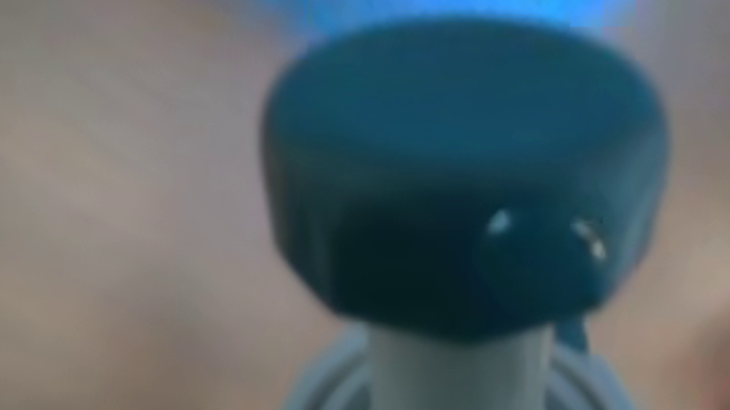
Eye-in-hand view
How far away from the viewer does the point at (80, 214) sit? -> 0.263 metres
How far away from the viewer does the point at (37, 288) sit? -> 0.280 metres
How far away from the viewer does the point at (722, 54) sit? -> 0.249 metres
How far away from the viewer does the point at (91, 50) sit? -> 0.230 metres
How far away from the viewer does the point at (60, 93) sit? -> 0.237 metres
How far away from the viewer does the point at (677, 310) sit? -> 0.320 metres
